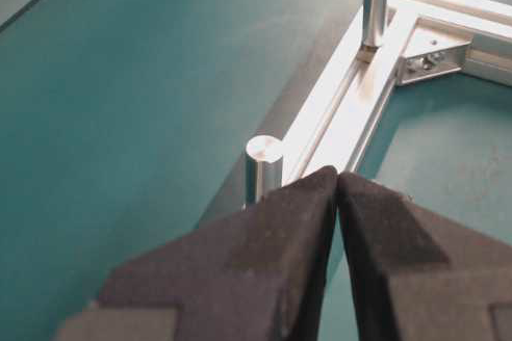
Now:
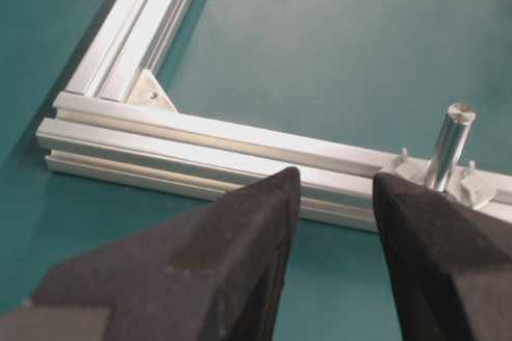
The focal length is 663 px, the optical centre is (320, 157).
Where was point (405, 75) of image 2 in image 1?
out of view
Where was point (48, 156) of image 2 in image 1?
out of view
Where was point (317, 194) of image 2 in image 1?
out of view
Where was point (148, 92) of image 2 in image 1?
out of view
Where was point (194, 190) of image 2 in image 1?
out of view
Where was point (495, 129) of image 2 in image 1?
out of view
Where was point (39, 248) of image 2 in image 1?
out of view
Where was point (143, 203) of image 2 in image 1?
out of view
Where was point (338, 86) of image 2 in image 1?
out of view
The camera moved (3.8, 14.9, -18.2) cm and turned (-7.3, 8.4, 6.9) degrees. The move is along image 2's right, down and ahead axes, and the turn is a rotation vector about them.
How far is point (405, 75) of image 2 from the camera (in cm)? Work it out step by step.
Same point in image 1: out of view, so can't triangulate
Depth by eye ≈ 40.9 cm
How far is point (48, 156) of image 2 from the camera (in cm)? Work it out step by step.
Same point in image 1: out of view, so can't triangulate
Depth by eye ≈ 33.6 cm
